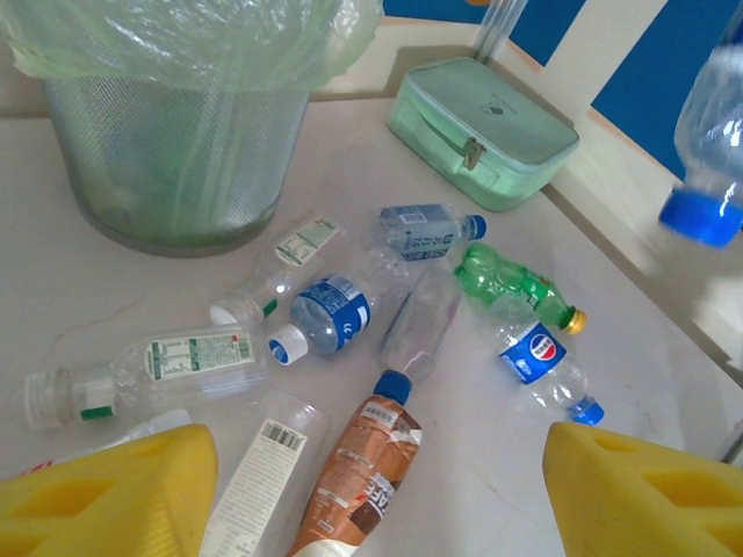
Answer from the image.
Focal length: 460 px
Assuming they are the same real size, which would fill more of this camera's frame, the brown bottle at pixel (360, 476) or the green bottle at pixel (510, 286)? the brown bottle
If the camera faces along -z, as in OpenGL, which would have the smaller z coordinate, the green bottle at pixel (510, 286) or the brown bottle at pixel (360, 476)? the green bottle
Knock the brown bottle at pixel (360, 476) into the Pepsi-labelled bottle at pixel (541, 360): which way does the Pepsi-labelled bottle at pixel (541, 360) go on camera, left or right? right
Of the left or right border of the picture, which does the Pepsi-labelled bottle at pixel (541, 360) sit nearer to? right
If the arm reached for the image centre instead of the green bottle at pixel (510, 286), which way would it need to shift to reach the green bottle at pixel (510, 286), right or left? right
